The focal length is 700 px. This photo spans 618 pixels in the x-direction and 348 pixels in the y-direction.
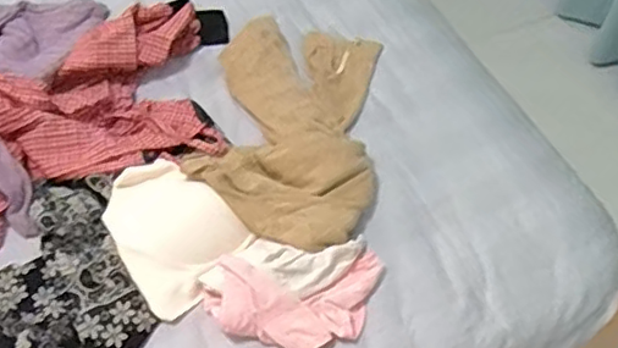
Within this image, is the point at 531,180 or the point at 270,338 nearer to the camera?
the point at 270,338

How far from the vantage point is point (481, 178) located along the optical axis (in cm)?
93.9

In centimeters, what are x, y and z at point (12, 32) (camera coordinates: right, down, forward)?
(-47.7, -22.8, 109.4)

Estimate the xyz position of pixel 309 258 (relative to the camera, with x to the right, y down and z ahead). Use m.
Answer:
(0.000, 0.098, 0.825)

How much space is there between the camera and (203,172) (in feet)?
2.888

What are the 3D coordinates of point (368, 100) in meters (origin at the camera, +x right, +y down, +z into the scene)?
(0.087, -0.109, 1.022)

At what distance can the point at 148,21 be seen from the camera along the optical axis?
1.059m

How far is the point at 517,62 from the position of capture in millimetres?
1904

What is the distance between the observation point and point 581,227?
897 mm

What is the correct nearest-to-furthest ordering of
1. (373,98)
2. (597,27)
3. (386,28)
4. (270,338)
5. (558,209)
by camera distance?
(270,338)
(558,209)
(373,98)
(386,28)
(597,27)

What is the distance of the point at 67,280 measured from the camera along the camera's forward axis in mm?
821

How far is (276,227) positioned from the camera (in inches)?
33.11

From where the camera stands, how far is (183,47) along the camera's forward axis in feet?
3.507

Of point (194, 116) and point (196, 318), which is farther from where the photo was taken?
point (194, 116)

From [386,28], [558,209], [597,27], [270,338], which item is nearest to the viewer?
[270,338]

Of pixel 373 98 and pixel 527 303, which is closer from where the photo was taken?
pixel 527 303

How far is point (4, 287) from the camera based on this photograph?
2.707 feet

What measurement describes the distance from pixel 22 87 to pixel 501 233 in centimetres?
66.5

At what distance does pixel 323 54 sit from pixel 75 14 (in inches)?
16.67

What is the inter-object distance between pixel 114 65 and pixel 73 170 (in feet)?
0.619

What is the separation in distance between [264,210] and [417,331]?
0.227m

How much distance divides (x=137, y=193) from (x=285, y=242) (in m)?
0.209

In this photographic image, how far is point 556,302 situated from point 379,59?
1.492 ft
